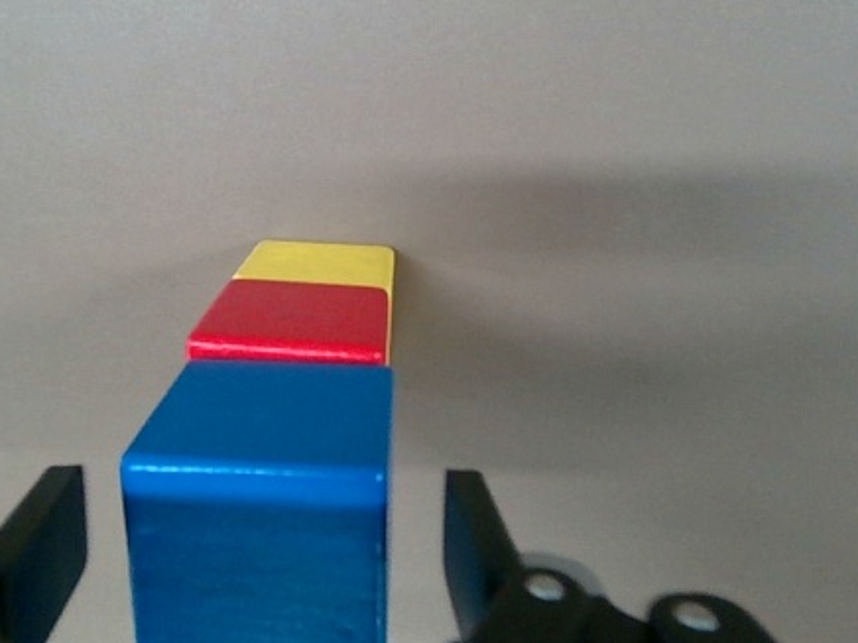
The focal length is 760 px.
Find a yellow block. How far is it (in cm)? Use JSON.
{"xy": [319, 262], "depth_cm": 25.0}
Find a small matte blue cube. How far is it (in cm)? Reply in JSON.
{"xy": [252, 472], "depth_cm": 13.6}
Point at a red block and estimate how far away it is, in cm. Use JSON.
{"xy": [258, 319], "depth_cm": 19.9}
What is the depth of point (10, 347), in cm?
30.2
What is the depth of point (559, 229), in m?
0.267
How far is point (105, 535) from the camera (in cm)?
31.8
